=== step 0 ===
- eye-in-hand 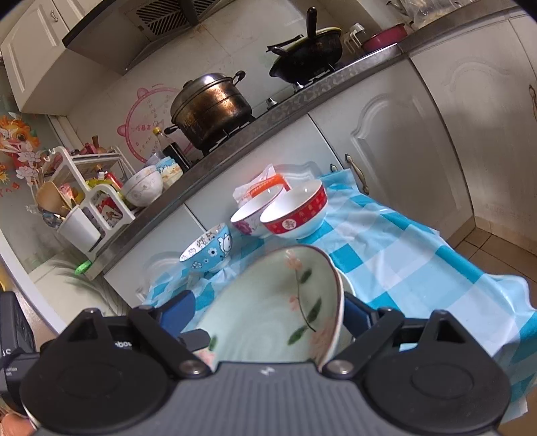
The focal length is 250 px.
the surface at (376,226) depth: 259 mm
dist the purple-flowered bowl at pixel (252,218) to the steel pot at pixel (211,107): 454 mm
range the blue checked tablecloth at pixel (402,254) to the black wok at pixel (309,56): 696 mm
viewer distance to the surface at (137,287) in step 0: 669 mm
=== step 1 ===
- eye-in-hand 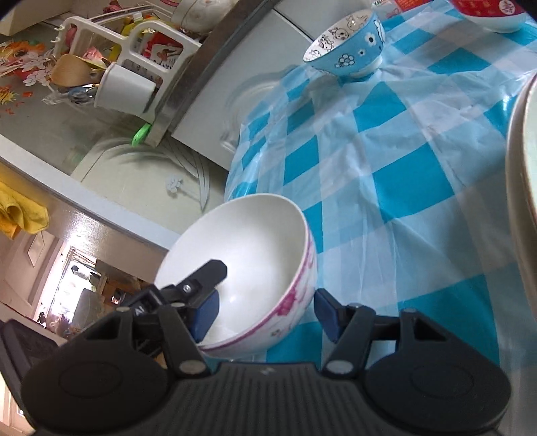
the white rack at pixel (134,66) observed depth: 382 mm
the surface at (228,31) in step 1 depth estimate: 322 mm
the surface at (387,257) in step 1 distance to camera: 137 mm
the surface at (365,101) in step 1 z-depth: 216 mm
